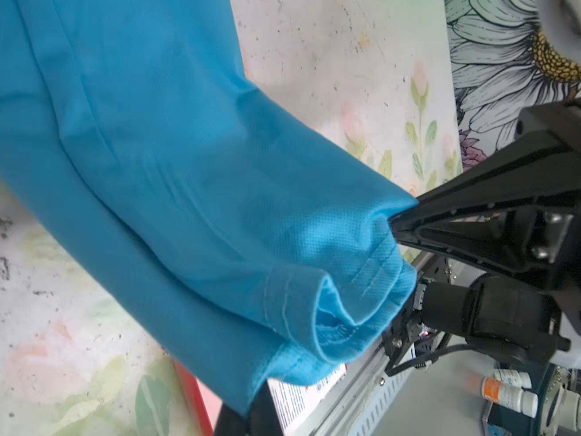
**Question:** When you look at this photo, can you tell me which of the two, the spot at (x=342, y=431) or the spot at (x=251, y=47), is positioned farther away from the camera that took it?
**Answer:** spot at (x=342, y=431)

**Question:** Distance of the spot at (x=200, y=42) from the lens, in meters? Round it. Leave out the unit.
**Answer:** 0.20

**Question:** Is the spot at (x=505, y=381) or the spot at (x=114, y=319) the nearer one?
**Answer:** spot at (x=114, y=319)

